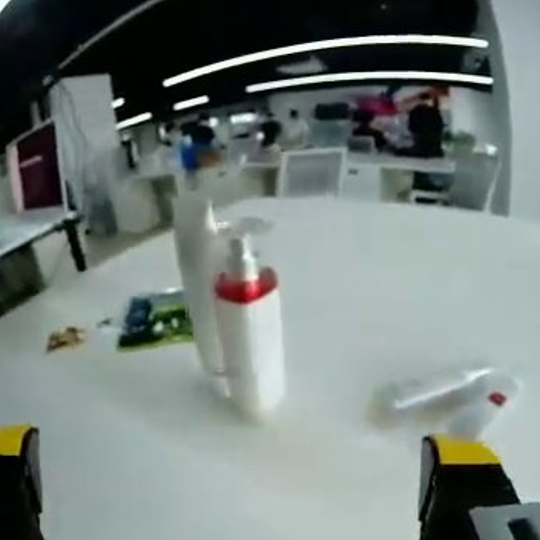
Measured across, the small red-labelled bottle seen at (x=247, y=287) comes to 1.8 in.
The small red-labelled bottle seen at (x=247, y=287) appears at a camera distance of 8.6 in.
